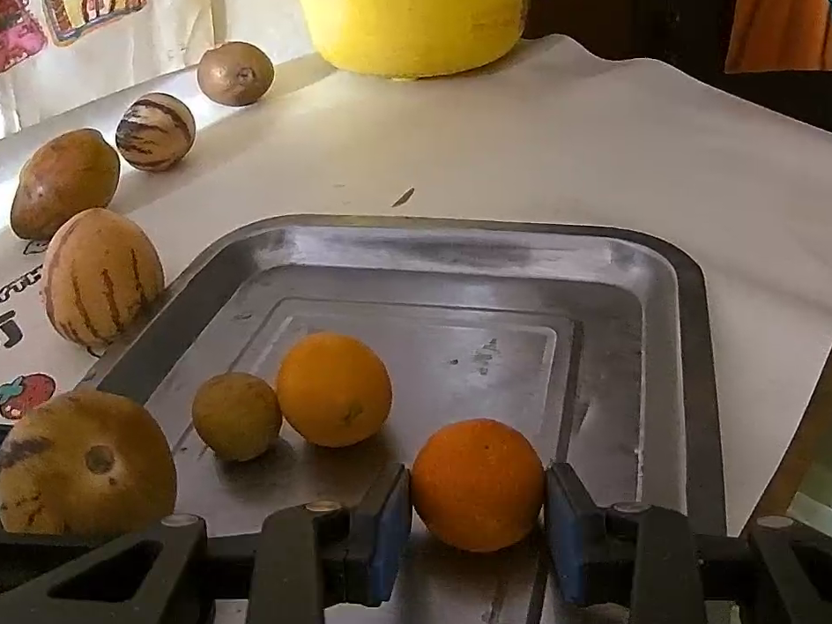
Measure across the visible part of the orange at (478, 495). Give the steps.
True size ~ 3.1 cm
Endpoints: (478, 419), (478, 553)
Size in pixels = 553 - 419 = 134 px
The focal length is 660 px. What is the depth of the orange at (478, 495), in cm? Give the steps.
Distance from the camera = focal length * true size / size in pixels = 660 * 3.1 / 134 = 15.3 cm
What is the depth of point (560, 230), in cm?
26.1
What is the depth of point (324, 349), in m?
0.185
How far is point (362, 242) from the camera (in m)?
0.275
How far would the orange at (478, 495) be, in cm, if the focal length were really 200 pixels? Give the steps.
Distance from the camera = focal length * true size / size in pixels = 200 * 3.1 / 134 = 4.6 cm
